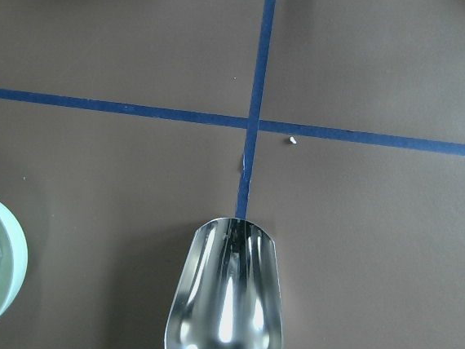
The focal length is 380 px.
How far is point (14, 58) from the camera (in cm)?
37.7
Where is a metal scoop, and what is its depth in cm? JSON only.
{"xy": [223, 320], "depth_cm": 32.1}
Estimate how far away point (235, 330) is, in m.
0.32
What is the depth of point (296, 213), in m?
0.35
